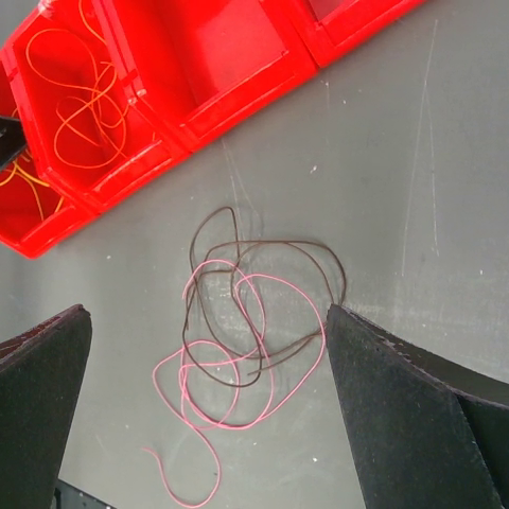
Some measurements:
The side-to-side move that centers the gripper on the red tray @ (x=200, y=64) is 1 centimeter to the left.
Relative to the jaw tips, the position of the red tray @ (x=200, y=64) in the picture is higher.
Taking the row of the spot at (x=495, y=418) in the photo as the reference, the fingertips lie above it.
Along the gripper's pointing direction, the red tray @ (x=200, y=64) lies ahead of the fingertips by 30 centimeters.
